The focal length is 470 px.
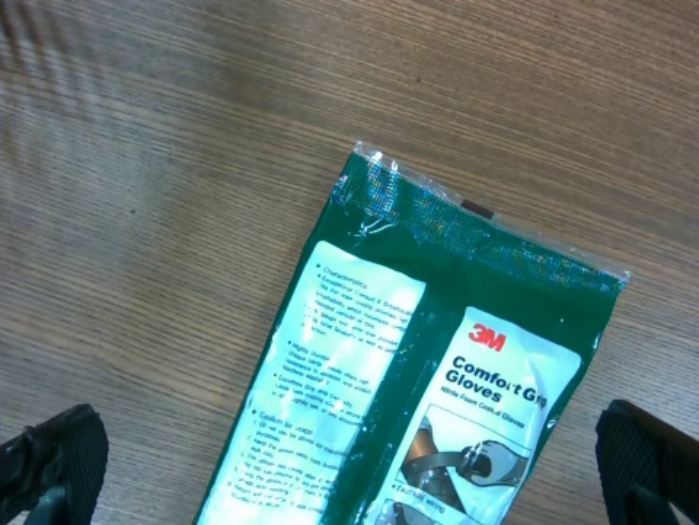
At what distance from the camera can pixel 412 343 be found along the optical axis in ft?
0.68

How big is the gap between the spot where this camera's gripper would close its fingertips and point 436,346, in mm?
119

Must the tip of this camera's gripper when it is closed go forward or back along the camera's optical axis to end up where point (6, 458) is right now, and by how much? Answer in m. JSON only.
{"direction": "back", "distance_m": 0.025}

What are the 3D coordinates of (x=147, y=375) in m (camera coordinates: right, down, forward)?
(-0.091, 0.051, 0.214)

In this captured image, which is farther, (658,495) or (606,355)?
(606,355)

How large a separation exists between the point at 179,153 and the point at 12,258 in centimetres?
8.8

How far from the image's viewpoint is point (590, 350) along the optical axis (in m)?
0.21

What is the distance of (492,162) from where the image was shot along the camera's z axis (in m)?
0.22

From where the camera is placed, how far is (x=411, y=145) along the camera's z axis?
218 mm

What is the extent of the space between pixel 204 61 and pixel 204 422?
163mm

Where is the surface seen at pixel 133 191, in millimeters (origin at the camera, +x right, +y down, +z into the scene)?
(-97, -32, 212)

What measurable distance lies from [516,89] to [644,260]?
103 mm

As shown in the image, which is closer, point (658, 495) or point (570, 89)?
point (658, 495)

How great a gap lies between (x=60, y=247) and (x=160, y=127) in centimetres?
7.0

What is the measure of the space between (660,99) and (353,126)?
149 millimetres

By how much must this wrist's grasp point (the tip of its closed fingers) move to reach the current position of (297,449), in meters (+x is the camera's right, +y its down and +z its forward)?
(-0.022, 0.047, 0.110)

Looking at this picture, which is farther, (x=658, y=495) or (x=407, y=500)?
(x=407, y=500)

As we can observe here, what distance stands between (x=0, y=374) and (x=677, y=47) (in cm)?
35.0

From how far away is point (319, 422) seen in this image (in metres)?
0.20

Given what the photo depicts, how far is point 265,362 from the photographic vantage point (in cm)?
20.5

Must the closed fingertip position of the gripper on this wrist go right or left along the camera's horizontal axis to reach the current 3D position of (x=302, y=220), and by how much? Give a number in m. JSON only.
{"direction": "left", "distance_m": 0.021}

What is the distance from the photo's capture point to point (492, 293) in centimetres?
21.1

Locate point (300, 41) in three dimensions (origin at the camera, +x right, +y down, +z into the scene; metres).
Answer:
(-0.022, -0.100, 0.215)

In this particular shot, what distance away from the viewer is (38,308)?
210 millimetres

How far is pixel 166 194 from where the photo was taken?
0.21m
